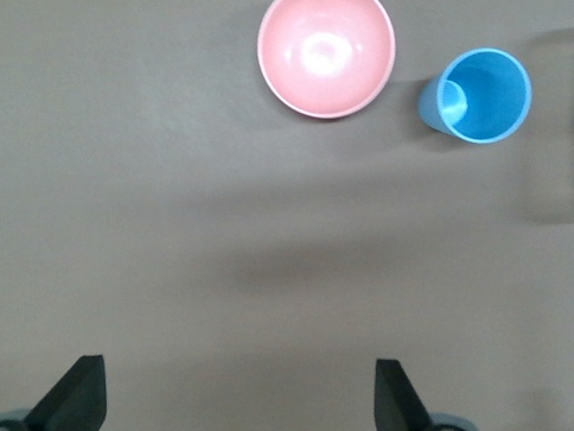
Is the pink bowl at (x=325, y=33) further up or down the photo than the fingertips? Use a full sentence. In the photo, the pink bowl at (x=325, y=33) appears further up.
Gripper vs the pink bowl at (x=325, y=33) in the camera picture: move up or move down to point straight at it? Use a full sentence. In the wrist camera frame, the gripper points at the pink bowl at (x=325, y=33) by going up.
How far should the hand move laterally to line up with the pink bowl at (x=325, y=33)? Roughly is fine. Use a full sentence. The lateral offset of the pink bowl at (x=325, y=33) from the gripper fingertips is 68 mm right.
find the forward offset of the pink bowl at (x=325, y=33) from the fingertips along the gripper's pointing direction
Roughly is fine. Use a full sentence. The approach depth from the fingertips to the pink bowl at (x=325, y=33) is about 348 mm.
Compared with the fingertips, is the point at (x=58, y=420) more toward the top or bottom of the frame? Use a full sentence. The point at (x=58, y=420) is nearer the bottom of the frame than the fingertips.
